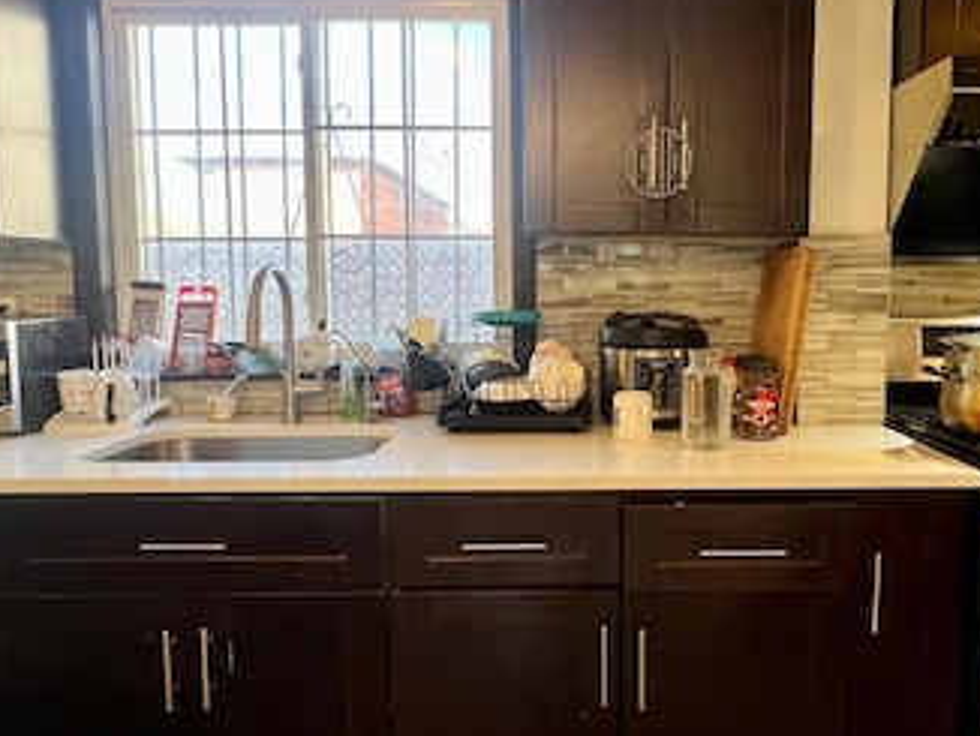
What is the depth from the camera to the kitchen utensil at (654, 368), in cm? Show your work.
Opposite edges: (656, 311), (656, 425)
Physical span across the view ≈ 28.4 cm
Apparent span = 425 - 311 = 114 px
Focal length ≈ 900 px
Depth = focal length × physical span / apparent span = 900 × 28.4 / 114 = 224.2 cm
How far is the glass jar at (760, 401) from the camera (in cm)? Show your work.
Opposite edges: (758, 353), (756, 439)
Physical span across the view ≈ 20.4 cm
Apparent span = √((758 - 756)² + (439 - 353)²) = 86 px
Depth = focal length × physical span / apparent span = 900 × 20.4 / 86 = 213.5 cm
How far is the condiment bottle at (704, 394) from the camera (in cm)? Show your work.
Opposite edges: (708, 350), (706, 449)
Physical span across the view ≈ 22.3 cm
Apparent span = √((708 - 706)² + (449 - 350)²) = 99 px
Depth = focal length × physical span / apparent span = 900 × 22.3 / 99 = 202.7 cm
